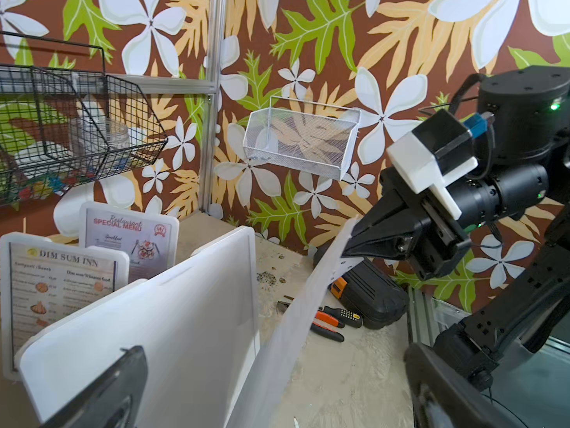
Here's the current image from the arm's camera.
Find: distance between gripper tips and the Dim Sum Inn menu @ 59,277. Use inches.
Answer:
around 16.3 inches
